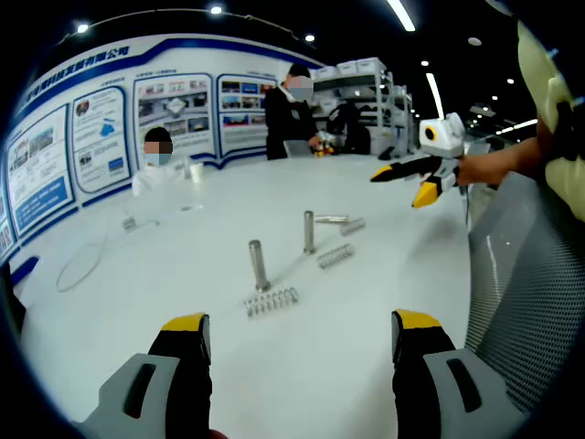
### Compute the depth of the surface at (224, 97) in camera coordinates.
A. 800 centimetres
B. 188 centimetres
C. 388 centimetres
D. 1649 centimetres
B.

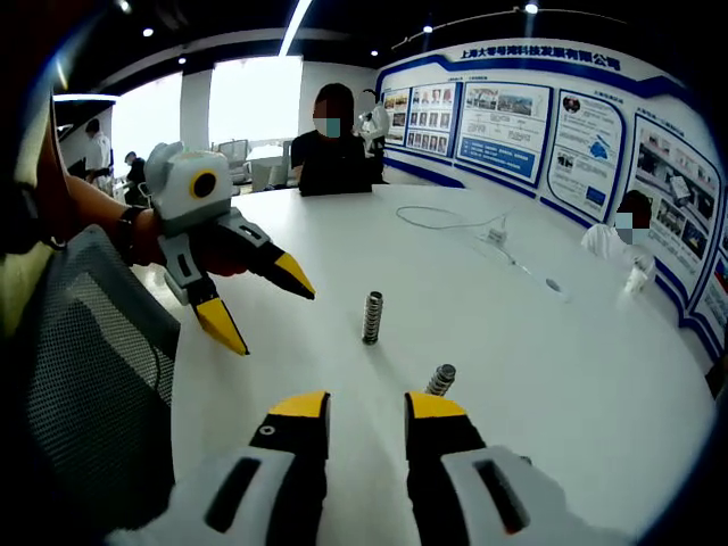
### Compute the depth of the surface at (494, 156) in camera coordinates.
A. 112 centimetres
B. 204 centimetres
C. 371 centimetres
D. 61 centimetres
B.

